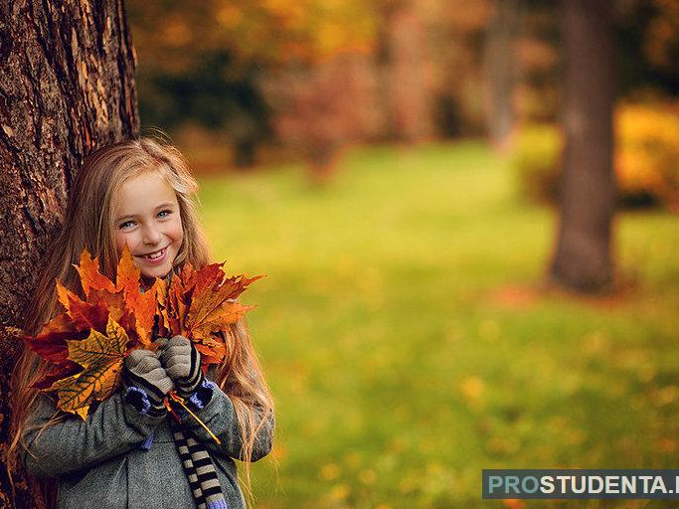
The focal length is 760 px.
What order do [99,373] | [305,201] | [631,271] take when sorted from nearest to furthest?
[99,373] → [631,271] → [305,201]

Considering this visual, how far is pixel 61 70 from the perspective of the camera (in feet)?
7.06

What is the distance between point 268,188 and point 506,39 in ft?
45.3

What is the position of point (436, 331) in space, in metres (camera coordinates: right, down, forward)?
(0.89, 0.71, 6.93)

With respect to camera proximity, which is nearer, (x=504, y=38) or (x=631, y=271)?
(x=631, y=271)

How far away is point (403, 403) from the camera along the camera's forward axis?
5299 millimetres

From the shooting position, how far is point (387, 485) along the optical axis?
404cm

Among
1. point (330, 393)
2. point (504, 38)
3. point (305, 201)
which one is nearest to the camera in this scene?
point (330, 393)

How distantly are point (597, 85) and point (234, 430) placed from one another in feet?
22.2

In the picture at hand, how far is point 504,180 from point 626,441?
1544 centimetres

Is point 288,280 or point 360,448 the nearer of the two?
point 360,448

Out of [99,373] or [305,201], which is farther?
[305,201]

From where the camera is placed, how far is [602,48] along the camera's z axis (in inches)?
303

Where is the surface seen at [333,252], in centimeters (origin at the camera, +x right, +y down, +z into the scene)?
(-9, -4, 1106)

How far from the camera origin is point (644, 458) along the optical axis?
13.9 feet

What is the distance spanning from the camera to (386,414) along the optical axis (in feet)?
16.8

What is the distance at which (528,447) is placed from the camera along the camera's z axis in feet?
15.0

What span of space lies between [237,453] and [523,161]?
13555mm

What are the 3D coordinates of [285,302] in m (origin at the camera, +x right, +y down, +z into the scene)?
(-0.58, 0.52, 8.17)

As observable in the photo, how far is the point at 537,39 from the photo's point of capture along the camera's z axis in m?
30.0

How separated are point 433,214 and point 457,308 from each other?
704 centimetres

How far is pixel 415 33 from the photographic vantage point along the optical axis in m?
28.7

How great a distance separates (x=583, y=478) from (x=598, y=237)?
13.8 feet
